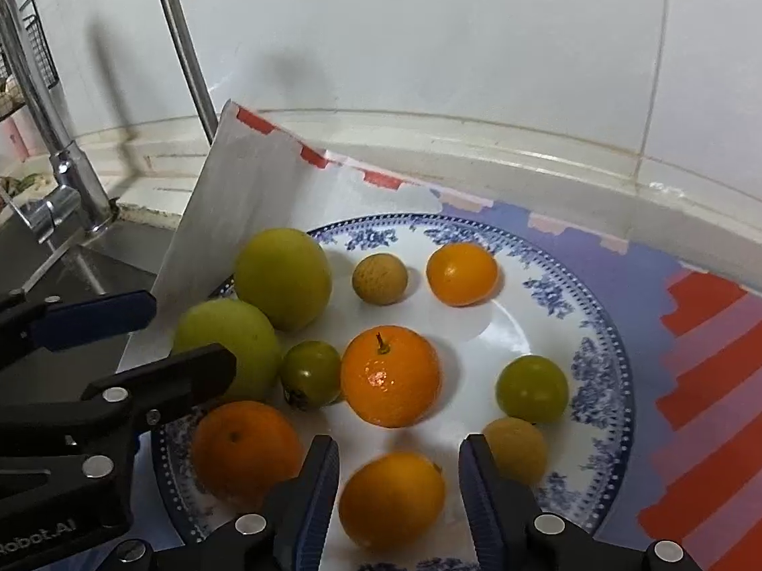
Set the gripper width for the small orange fruit seen at [461, 271]: how wide is it? A rough figure will do. Spell it out. three centimetres
Guess how far the tap seen at [74, 171] is from the lens. A rough figure will do. Spell it out. thirty centimetres
How far do you reckon the tap seen at [74, 171] is from the small orange fruit seen at [461, 271]? A rough figure will do. Spell it out. forty-one centimetres
Give the depth of the small orange fruit seen at [461, 271] relative to the camera. A rough figure will do. Spell it out. nineteen centimetres
